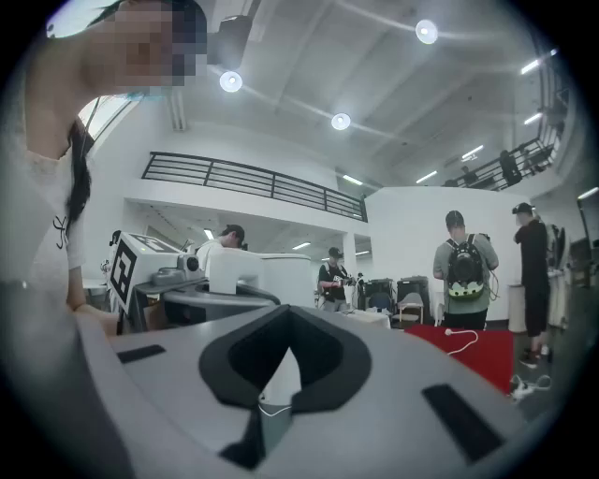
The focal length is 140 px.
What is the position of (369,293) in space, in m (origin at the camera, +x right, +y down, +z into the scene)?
(1.512, 1.147, 2.699)

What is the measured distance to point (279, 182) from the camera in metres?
3.147

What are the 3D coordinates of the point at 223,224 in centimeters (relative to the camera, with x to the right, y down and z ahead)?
(-187.3, -38.0, 330.6)

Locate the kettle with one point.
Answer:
(272, 271)

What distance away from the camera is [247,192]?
2765 millimetres

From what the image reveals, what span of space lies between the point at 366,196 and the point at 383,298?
318.0 centimetres

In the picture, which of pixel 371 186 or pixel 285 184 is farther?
pixel 371 186

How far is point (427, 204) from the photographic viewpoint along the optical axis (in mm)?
2381

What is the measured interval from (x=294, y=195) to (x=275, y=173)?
698mm

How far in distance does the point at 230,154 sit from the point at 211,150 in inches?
19.09

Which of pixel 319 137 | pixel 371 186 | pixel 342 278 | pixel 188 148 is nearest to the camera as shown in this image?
pixel 342 278

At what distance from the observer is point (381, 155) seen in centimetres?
372.1

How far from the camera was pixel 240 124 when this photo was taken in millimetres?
2936

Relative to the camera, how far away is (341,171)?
13.764 ft

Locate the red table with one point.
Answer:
(492, 353)

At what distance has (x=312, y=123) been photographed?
3.077 metres

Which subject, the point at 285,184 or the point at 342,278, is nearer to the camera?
the point at 342,278

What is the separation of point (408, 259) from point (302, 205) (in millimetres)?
2683

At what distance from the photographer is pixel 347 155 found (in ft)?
12.546
